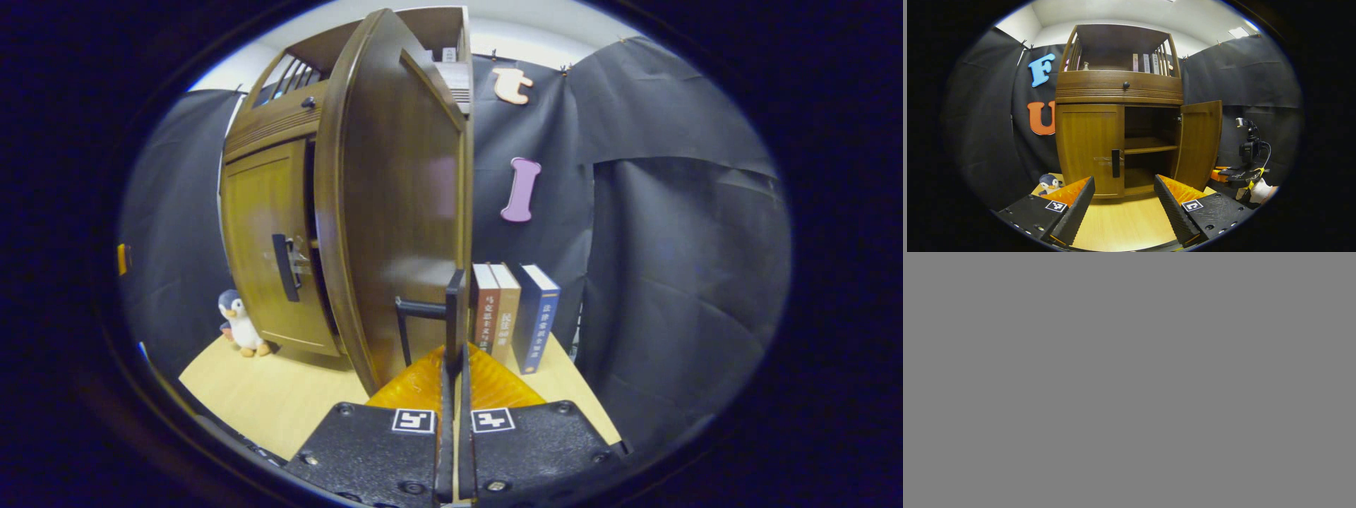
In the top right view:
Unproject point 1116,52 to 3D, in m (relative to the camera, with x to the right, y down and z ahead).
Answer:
(-0.100, -0.597, 0.695)

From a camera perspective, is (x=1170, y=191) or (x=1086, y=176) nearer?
(x=1170, y=191)

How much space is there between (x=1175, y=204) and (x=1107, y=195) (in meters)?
0.498

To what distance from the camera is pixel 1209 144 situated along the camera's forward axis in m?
0.344

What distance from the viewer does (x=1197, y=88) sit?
1.067 metres

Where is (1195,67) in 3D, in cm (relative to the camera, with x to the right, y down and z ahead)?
(69.9, -71.5, 102.5)

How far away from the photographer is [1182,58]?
1.112 meters

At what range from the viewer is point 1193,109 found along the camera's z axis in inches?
16.45

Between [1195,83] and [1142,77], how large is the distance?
0.954 meters

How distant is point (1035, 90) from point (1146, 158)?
3.452 feet

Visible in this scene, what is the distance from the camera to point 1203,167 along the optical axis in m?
0.355

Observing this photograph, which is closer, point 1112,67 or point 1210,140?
point 1210,140

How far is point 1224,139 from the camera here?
0.956m

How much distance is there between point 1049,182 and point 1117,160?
0.344m

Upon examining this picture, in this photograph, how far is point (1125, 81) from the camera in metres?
0.413

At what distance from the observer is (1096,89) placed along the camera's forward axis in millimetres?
389

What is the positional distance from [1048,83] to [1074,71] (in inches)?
21.84

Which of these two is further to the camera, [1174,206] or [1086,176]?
[1086,176]

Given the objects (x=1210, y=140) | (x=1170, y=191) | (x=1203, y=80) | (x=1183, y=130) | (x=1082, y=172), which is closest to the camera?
(x=1170, y=191)

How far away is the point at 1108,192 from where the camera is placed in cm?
45.6

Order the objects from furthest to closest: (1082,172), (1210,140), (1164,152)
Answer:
(1164,152)
(1082,172)
(1210,140)

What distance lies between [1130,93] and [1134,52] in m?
0.549

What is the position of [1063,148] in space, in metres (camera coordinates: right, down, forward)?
(-0.247, 0.093, 0.382)
